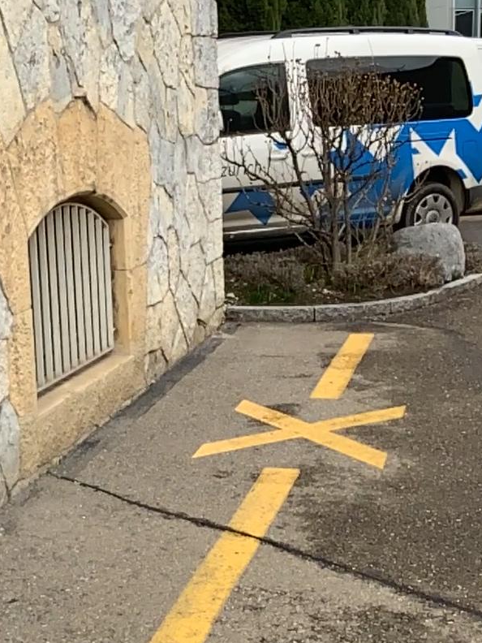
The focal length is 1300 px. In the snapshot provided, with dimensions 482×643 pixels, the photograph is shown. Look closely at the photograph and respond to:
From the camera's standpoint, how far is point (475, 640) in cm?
357

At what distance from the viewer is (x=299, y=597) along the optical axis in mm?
3880

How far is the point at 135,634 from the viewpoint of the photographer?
3.61 meters

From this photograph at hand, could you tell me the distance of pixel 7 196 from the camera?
473cm
